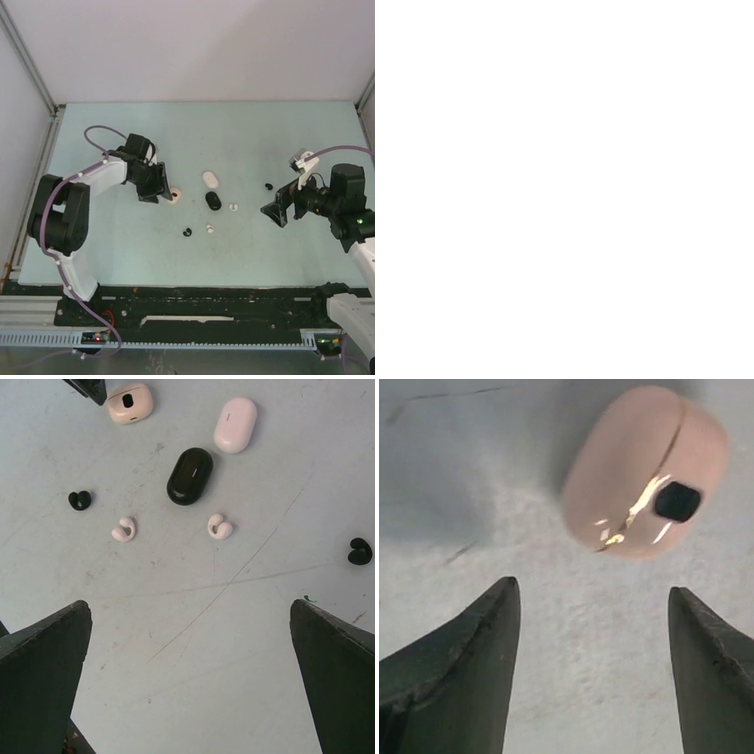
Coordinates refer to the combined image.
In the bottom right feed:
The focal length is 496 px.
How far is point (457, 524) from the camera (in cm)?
14.7
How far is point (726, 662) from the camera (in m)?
0.088
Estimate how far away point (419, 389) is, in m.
0.122
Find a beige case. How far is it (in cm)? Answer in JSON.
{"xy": [646, 472], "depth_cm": 13.6}
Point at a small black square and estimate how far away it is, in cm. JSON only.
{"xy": [676, 501], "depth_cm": 14.6}
